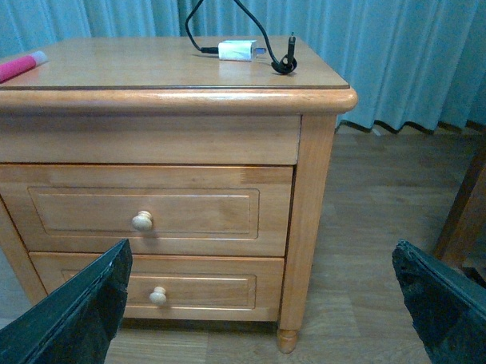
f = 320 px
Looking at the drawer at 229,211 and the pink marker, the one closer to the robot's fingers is the drawer.
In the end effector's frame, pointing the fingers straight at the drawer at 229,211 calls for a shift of 1.1 centimeters left and 17.5 centimeters down.
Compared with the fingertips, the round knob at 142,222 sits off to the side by 12.1 centimeters left.
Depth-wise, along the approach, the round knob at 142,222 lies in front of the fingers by 24.6 centimeters.
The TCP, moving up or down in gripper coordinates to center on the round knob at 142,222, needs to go 18.5 centimeters down.
